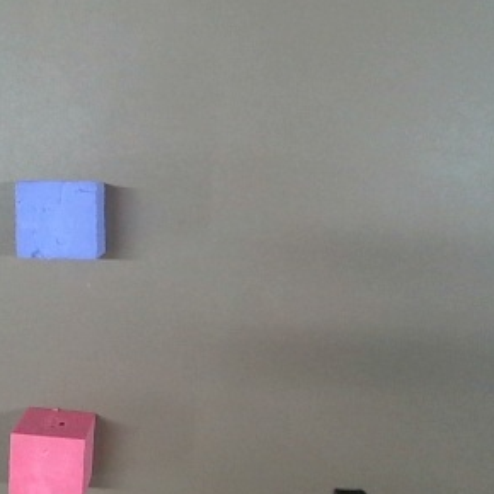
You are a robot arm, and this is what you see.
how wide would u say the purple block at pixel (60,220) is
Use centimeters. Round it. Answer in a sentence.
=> From the image, the width of the purple block at pixel (60,220) is estimated at 7 cm.
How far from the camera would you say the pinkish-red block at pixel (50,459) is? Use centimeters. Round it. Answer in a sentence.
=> In this image, the depth of the pinkish-red block at pixel (50,459) is roughly 53 cm.
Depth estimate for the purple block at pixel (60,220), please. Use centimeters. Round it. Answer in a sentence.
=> Along the camera's viewing axis, the purple block at pixel (60,220) is 50 cm out.
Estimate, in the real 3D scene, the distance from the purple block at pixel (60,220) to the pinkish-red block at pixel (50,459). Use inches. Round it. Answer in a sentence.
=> As the crow flies, the purple block at pixel (60,220) to the pinkish-red block at pixel (50,459) is 8 in.
